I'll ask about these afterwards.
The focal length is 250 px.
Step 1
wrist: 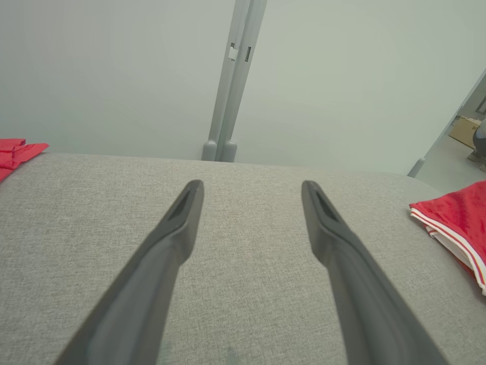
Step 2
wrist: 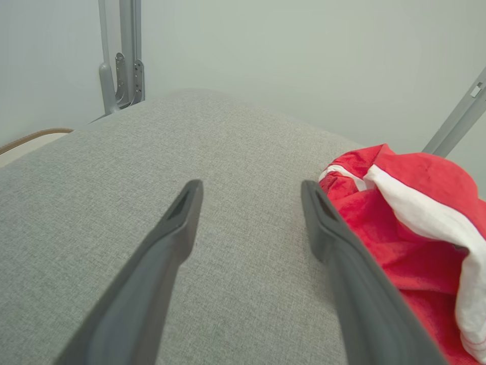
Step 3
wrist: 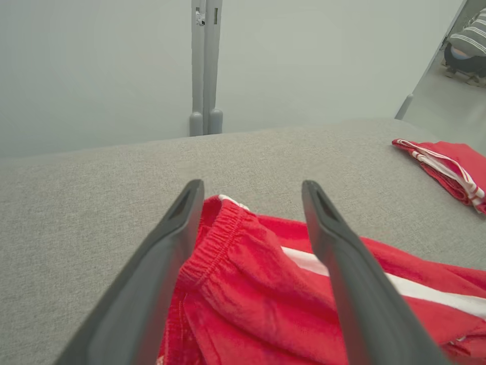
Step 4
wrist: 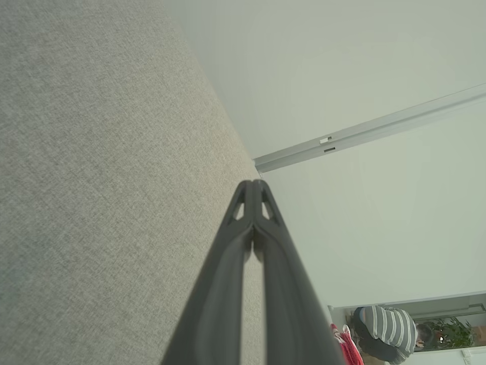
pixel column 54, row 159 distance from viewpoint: 13.7 cm
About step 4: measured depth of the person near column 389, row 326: 257.6 cm
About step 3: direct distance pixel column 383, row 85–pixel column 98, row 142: 101.3 cm
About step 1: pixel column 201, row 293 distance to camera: 19.2 cm
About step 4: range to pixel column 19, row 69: 13.1 cm
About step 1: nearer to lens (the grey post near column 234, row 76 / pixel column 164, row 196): pixel column 164, row 196
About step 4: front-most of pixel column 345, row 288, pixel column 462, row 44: pixel column 462, row 44
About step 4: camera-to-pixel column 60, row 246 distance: 13.1 cm
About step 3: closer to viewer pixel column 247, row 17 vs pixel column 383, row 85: pixel column 247, row 17
